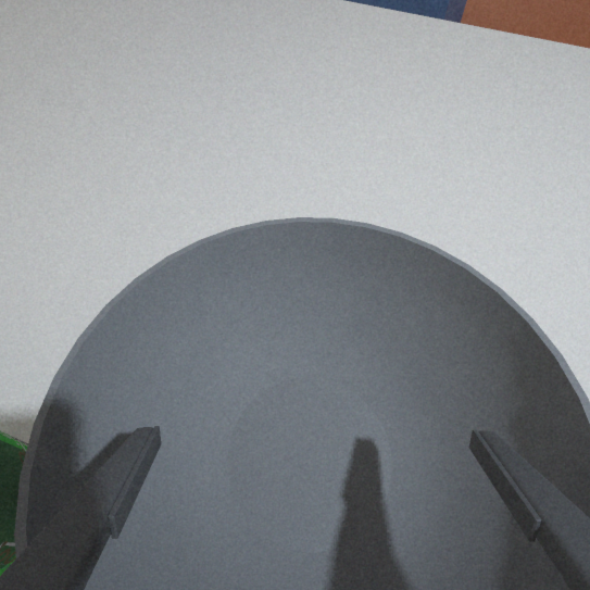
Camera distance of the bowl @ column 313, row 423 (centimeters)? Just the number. 18.4
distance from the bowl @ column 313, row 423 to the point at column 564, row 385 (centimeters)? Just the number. 10.4
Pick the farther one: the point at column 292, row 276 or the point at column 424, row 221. point at column 424, row 221
